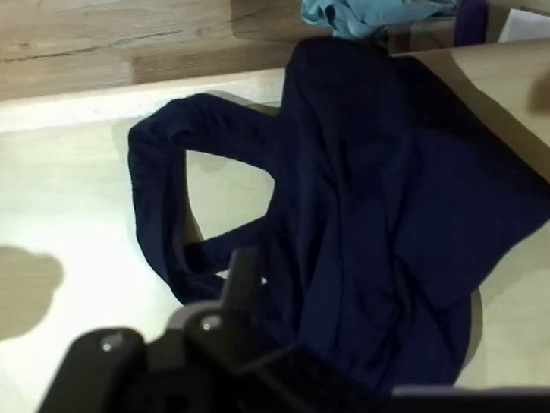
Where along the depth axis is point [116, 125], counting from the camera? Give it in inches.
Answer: 16.8
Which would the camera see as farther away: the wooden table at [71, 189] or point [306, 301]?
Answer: wooden table at [71, 189]
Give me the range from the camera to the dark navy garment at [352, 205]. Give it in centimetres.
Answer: 34.1
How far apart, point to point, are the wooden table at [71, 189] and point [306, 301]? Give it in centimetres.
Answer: 20.4
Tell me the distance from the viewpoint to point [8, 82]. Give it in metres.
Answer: 0.928
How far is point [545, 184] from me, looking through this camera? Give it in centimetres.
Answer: 34.3
